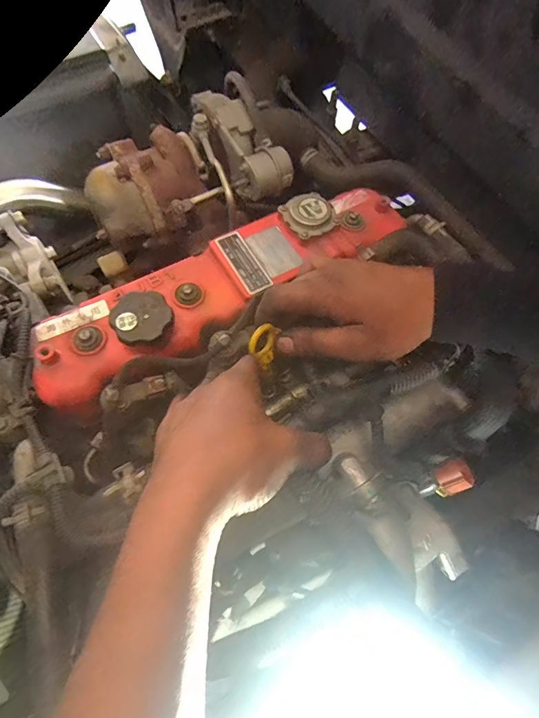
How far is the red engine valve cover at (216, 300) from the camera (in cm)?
40.7
